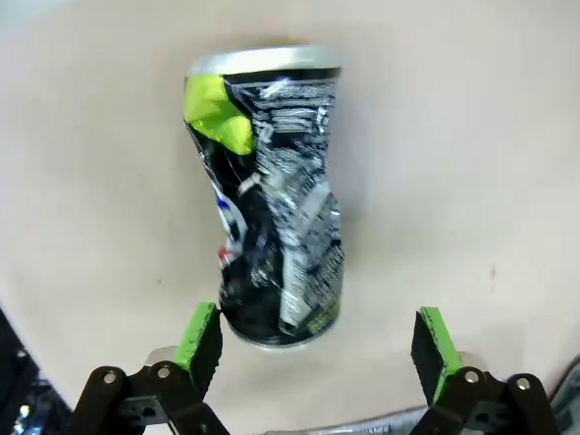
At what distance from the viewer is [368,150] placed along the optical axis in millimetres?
153

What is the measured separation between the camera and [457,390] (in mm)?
84

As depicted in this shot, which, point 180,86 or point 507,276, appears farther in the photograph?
point 507,276

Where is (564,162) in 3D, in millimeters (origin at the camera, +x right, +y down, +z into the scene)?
(156, -32, 159)

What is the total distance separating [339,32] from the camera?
13.0cm

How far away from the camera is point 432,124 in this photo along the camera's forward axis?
0.149 metres

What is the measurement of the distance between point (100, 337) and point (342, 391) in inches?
6.51

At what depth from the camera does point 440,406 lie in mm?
80

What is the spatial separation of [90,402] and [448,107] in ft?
0.576

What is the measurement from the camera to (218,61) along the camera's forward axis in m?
0.098

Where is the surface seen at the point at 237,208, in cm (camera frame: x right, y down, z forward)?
(-1.7, -0.3, 11.5)

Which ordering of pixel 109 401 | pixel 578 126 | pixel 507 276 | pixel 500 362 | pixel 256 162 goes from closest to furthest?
1. pixel 109 401
2. pixel 256 162
3. pixel 578 126
4. pixel 507 276
5. pixel 500 362

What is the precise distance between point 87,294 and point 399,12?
8.38 inches

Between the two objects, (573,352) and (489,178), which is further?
(573,352)

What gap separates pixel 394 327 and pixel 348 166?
0.106 meters

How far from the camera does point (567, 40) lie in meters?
0.128

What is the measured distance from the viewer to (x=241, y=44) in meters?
0.131

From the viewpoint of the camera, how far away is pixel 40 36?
119 millimetres

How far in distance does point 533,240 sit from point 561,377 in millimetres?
220

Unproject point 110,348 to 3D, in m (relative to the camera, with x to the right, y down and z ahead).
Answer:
(-0.115, 0.083, 0.197)

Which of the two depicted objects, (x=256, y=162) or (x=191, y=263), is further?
(x=191, y=263)

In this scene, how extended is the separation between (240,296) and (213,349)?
0.025 m

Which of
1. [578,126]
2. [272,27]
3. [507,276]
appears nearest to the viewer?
[272,27]
